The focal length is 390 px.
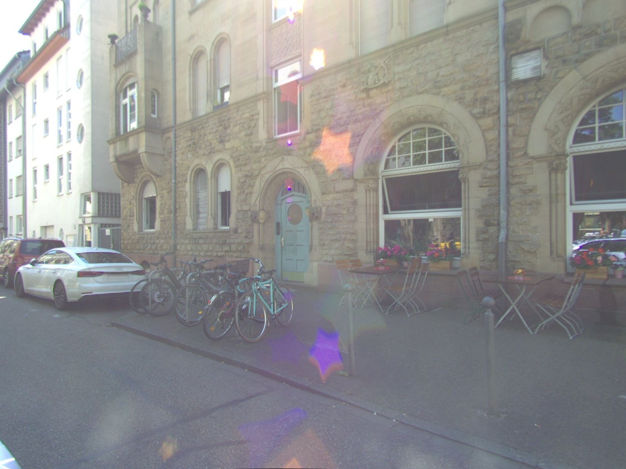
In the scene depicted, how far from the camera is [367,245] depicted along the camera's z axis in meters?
8.79

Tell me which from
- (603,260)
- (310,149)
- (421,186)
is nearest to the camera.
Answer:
(603,260)

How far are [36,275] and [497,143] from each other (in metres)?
10.5

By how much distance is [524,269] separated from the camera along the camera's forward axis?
6871 millimetres

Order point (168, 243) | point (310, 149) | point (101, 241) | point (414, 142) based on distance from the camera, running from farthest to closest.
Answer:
point (101, 241), point (168, 243), point (310, 149), point (414, 142)

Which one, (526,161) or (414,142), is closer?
(526,161)

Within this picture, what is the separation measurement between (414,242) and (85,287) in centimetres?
759

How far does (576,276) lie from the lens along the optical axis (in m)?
6.66

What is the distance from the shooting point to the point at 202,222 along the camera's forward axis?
1304 centimetres

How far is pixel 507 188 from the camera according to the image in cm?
699

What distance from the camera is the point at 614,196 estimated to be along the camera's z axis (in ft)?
22.6

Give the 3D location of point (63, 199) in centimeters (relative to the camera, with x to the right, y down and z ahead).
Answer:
(-1389, -192, 2084)

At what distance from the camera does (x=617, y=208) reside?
21.0ft

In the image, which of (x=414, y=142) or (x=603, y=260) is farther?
(x=414, y=142)

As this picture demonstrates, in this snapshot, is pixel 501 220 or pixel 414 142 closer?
pixel 501 220

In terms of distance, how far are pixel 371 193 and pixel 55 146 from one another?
69.9 feet

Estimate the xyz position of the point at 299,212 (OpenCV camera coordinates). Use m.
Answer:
(-0.42, -0.67, 12.15)

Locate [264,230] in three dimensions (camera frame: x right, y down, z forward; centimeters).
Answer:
(-138, -12, 1100)

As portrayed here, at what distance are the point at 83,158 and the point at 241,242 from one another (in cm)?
1287

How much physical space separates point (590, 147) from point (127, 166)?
49.9ft

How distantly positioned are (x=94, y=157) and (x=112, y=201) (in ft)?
7.32

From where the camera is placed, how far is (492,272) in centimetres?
722

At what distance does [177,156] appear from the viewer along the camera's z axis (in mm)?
13680
